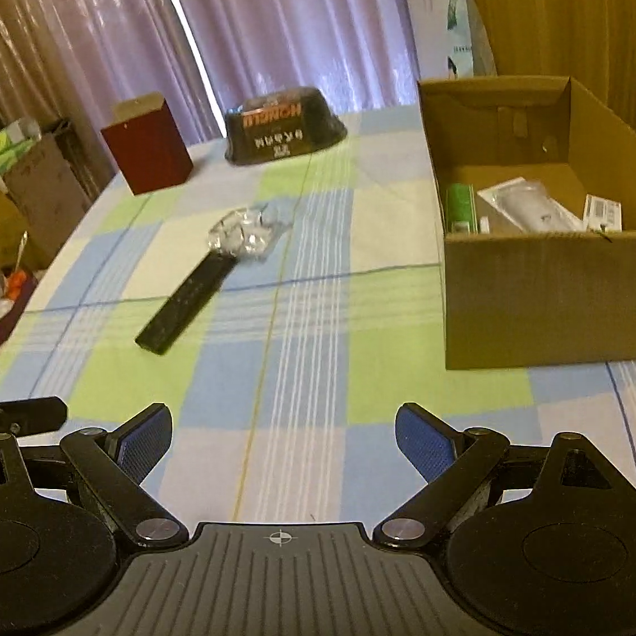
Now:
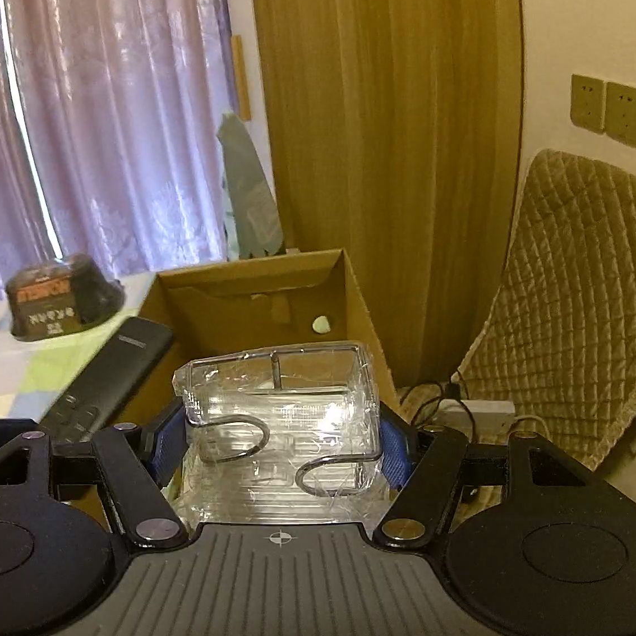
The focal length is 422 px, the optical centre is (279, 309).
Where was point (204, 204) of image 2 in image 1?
[371, 80]
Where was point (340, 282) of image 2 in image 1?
[566, 107]
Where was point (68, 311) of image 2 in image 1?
[298, 133]
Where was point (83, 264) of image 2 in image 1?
[310, 93]
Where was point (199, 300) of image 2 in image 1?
[452, 109]
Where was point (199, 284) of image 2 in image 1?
[454, 93]
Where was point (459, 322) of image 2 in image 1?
hidden
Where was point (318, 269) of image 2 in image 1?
[551, 90]
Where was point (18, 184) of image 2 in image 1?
[178, 64]
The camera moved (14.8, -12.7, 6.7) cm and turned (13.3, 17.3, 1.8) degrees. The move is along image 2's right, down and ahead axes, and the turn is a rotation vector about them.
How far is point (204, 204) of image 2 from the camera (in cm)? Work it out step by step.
Match in image 1: (371, 80)
Lens distortion: too large to triangulate
Estimated depth ~ 150.9 cm
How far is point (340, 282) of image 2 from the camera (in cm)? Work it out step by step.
Match in image 1: (566, 107)
Lens distortion: too large to triangulate
Estimated depth ~ 45.6 cm
